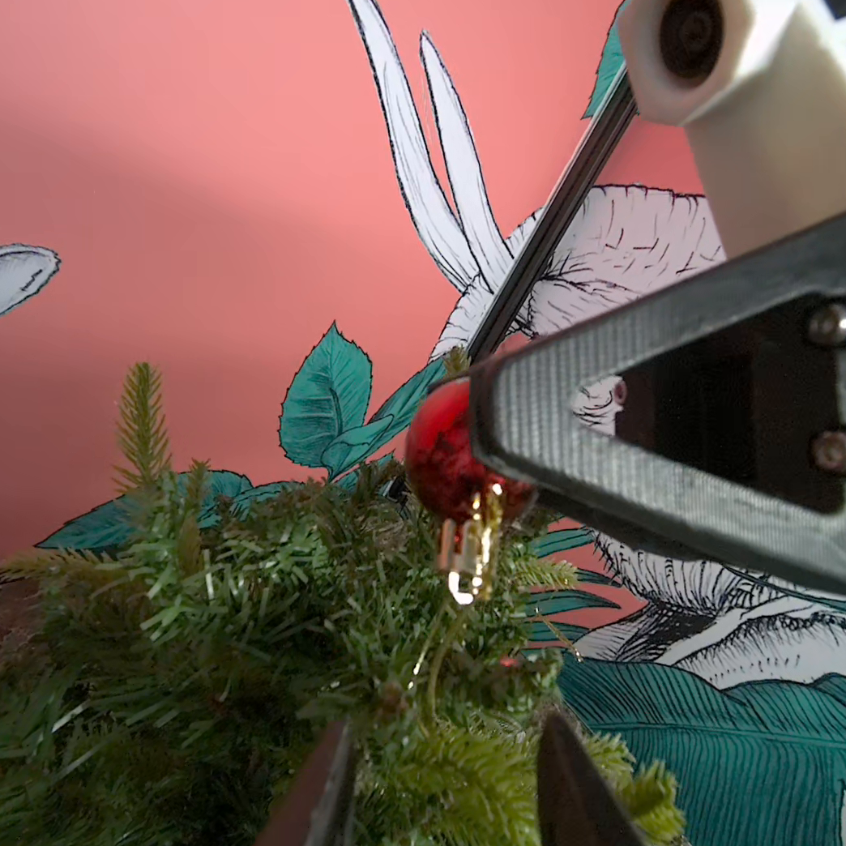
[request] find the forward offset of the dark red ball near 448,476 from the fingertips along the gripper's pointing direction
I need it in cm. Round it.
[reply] 2 centimeters.
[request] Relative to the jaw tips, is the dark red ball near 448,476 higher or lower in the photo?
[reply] Higher.
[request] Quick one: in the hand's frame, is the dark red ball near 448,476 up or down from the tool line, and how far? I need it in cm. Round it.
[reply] 4 centimeters up.
